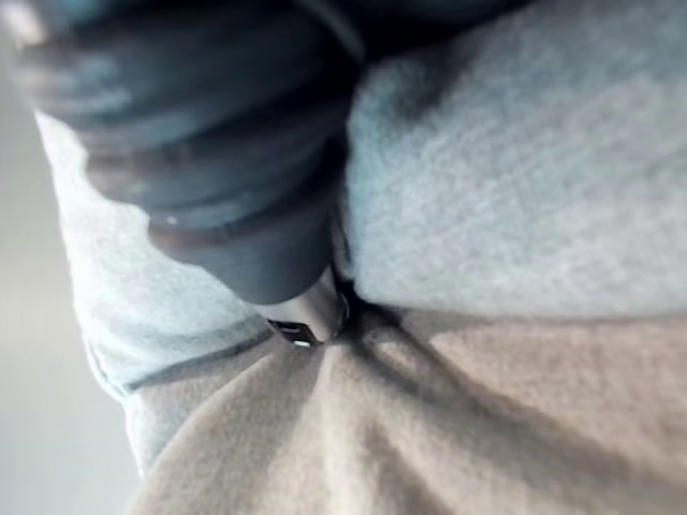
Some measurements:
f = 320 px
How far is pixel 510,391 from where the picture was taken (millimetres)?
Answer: Approx. 62 millimetres.
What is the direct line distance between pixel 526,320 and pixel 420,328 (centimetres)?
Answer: Approx. 2.3 centimetres.
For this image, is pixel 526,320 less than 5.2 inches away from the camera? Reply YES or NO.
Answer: YES.
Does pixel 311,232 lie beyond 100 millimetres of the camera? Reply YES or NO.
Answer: NO.
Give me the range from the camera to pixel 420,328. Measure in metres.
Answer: Approx. 0.079 metres.
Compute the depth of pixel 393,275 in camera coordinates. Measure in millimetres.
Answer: Approx. 72 millimetres.
